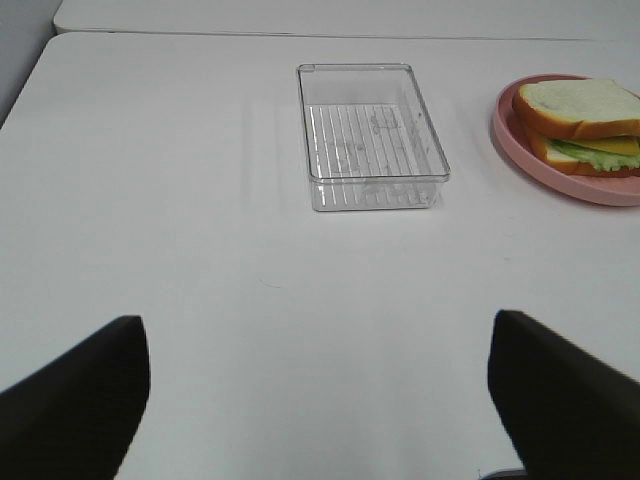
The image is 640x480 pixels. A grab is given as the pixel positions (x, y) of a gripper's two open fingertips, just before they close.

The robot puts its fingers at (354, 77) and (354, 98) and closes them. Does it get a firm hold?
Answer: Yes

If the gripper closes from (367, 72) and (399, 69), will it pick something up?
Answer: No

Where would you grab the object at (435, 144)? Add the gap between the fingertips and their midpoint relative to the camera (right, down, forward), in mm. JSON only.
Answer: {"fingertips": [[292, 145], [315, 145]], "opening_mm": 25, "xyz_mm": [-15, -78, 531]}

